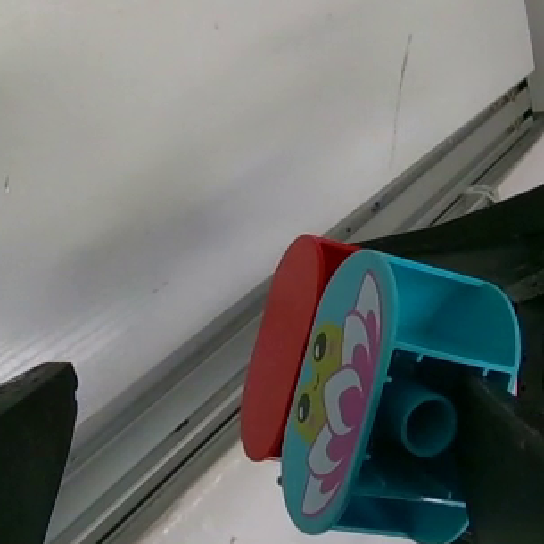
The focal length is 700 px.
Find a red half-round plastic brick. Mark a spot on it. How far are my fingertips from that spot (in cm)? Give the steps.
Where the fingertips would meet: at (258, 384), depth ~ 14.9 cm
Red half-round plastic brick: at (279, 345), depth ~ 19.6 cm
Forward = object depth - fingertip depth = 19.6 - 14.9 = 4.7 cm
Right of the fingertips ~ 0.4 cm
Down from the fingertips ~ -0.6 cm
Straight-line distance = sqrt(forward**2 + right**2 + down**2) = sqrt(4.7**2 + 0.4**2 + (-0.6)**2) = 4.8 cm
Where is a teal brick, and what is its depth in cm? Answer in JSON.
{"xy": [421, 389], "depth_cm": 14.0}
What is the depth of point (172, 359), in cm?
35.7
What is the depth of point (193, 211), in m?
0.36
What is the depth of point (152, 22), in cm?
33.3
